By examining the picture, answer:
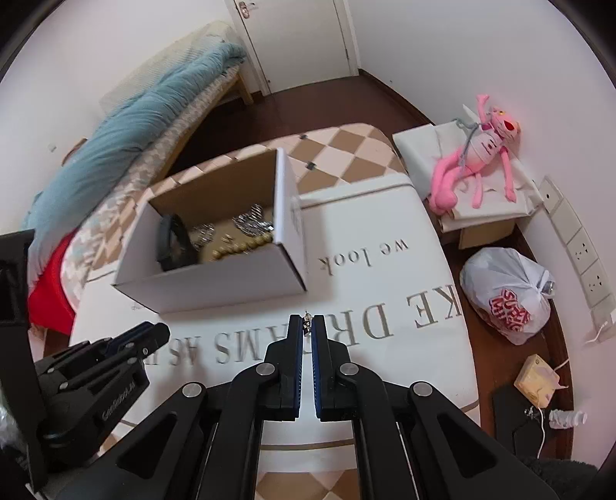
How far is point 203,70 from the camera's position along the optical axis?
0.863 m

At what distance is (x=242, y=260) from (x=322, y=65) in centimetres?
234.7

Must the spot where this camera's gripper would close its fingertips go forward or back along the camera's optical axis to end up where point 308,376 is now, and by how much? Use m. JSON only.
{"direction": "forward", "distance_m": 0.035}

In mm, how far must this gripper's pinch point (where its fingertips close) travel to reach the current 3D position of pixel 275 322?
72

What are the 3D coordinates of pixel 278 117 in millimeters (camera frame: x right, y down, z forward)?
(-199, -1032, 1463)

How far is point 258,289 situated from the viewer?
0.621ft

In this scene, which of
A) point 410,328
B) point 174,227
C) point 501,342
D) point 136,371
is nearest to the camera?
point 136,371

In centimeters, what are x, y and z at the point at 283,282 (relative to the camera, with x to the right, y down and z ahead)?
(-1.7, 1.6, 18.4)

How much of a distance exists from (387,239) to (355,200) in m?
0.060

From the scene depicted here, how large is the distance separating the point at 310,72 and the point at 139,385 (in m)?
2.438

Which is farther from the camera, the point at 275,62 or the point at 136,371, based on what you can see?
the point at 275,62

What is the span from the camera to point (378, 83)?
1402mm

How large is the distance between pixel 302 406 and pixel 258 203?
0.696ft

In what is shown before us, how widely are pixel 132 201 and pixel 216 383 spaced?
45.3 cm

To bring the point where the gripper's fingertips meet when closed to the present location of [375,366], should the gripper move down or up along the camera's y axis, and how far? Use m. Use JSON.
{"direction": "down", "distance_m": 0.040}

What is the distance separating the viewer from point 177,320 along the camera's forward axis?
21.9cm

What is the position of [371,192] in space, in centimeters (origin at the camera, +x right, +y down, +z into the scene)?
(7.1, -7.5, 24.6)

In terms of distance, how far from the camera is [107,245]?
353 millimetres

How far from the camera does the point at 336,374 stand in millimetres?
73

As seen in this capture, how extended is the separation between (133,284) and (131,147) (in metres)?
0.575

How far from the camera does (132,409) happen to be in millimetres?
171

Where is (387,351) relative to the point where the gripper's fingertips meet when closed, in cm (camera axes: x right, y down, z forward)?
(5.9, 3.0, 3.1)

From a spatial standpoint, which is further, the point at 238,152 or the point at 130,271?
the point at 238,152

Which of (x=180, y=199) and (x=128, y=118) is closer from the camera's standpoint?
(x=180, y=199)

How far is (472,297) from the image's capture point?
0.495m

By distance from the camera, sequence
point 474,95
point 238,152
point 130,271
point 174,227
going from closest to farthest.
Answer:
point 130,271 < point 174,227 < point 238,152 < point 474,95

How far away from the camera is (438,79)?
0.667 m
